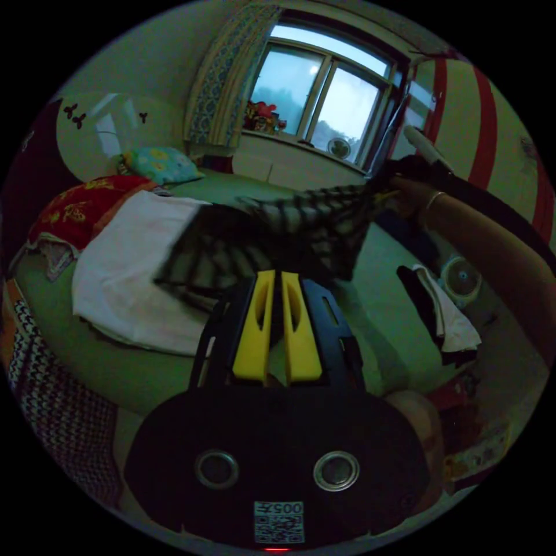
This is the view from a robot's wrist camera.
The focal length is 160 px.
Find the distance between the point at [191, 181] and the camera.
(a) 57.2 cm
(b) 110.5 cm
(b)
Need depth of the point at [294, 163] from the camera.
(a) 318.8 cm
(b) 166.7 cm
(b)
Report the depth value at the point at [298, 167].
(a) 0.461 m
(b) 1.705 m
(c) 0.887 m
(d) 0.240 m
(b)
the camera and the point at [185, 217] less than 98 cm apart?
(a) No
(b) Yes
(b)
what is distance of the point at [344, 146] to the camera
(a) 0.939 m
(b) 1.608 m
(b)
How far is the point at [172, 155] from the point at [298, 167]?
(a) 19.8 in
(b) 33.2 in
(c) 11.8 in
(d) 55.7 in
(d)
